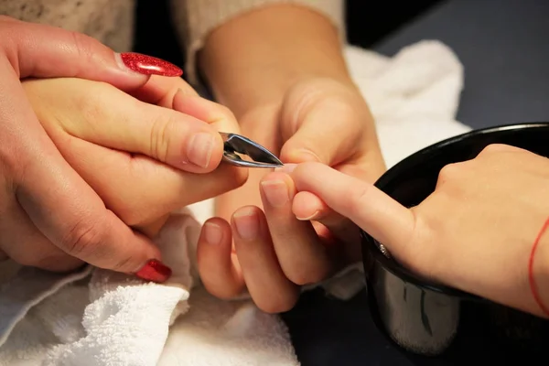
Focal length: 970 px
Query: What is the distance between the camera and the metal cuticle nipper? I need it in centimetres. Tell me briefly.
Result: Approximately 35.7 cm.
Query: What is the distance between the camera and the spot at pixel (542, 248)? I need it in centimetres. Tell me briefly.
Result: Approximately 29.3 cm.
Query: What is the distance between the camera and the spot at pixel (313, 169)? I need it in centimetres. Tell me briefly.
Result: Approximately 33.6 cm.
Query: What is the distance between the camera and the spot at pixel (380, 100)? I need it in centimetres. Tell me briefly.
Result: Approximately 48.6 cm.
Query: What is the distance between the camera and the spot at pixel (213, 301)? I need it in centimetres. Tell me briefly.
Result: Approximately 38.4 cm.
